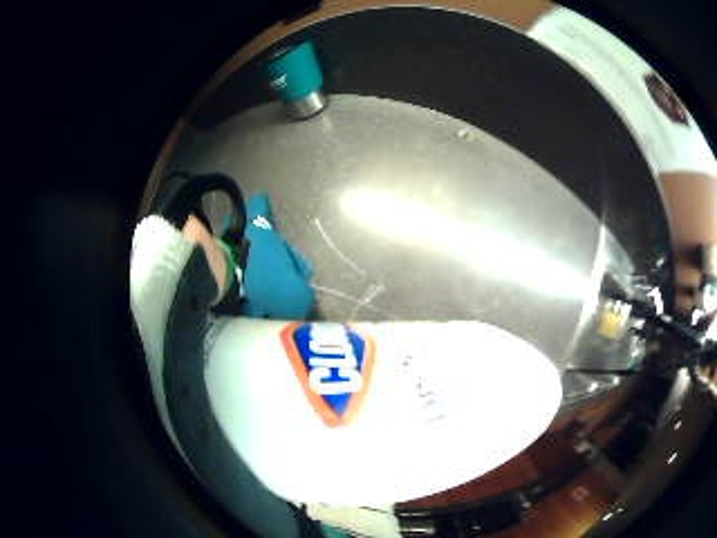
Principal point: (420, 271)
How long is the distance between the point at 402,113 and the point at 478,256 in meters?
0.292

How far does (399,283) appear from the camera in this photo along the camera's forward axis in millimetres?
261

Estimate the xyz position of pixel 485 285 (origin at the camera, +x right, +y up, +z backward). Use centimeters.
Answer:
(9.5, -2.1, -26.0)

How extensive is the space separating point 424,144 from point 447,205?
0.115 meters

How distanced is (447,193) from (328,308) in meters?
0.251

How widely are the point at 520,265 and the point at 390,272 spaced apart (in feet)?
0.655

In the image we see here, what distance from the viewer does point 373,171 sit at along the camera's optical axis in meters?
0.257

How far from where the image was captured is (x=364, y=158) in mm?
256

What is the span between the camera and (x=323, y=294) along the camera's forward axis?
0.258 metres

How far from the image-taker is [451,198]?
0.845 feet

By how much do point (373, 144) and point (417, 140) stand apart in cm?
7.6

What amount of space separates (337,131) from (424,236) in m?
0.265

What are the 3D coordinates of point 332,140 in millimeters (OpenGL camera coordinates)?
(-159, 238, -252)

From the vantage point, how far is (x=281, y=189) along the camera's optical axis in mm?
247

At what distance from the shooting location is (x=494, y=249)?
0.259 metres

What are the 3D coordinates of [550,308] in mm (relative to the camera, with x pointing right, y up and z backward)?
(227, -65, -265)

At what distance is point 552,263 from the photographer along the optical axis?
0.265m

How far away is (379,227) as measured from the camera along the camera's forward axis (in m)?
0.260
